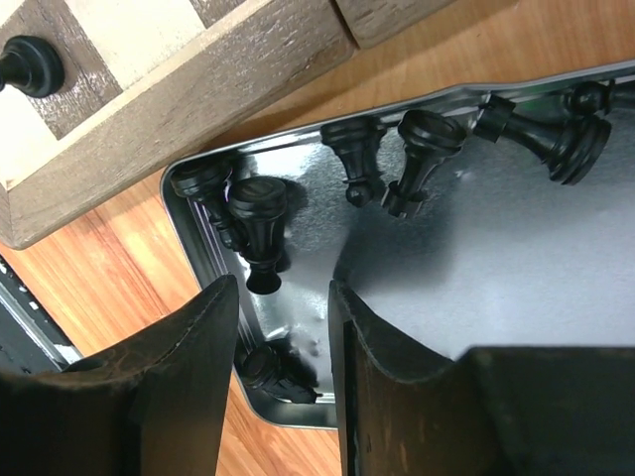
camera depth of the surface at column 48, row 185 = 13.1 centimetres
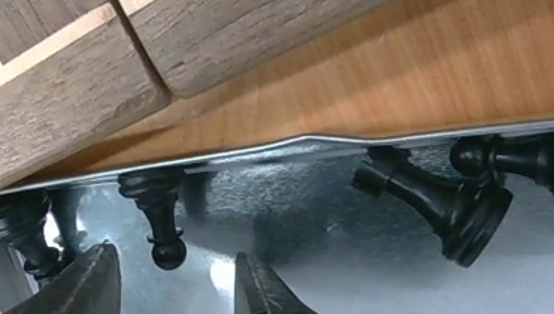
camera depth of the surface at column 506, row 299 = 14.5 centimetres
